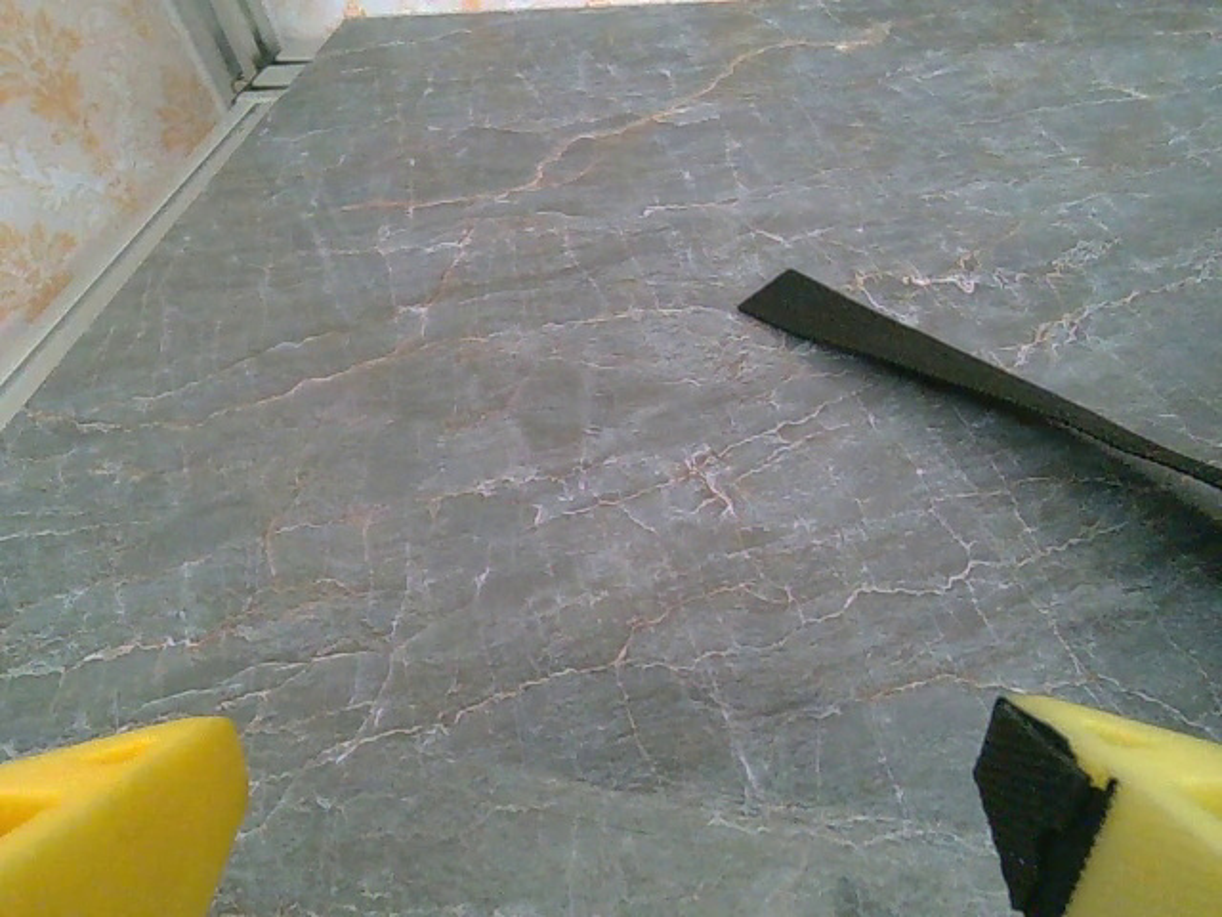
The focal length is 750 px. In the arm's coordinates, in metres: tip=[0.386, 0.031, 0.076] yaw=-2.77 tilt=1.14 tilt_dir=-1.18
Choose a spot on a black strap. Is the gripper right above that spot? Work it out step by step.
Black strap: at (795, 304)
Spot straight below the gripper: (637, 855)
Offset right in the picture ≈ 0.053 m
Offset up in the picture ≈ 0.153 m
Picture right, in the arm's axes = (cos(yaw), sin(yaw)) = (cos(-2.77), sin(-2.77)) = (-0.932, -0.363)
Picture up, in the arm's axes = (-sin(yaw), cos(yaw)) = (0.363, -0.932)
Move = offset right × picture right + offset up × picture up = 0.053 × (-0.932, -0.363) + 0.153 × (0.363, -0.932) = (0.006, -0.162) m
New position = tip + move = (0.386, 0.031) + (0.006, -0.162) = (0.392, -0.131) m
Length of the move = √(0.006² + (-0.162)²) = 0.162 m
Lined up (within 0.02 m)? 0.162 ≥ 0.02, so no
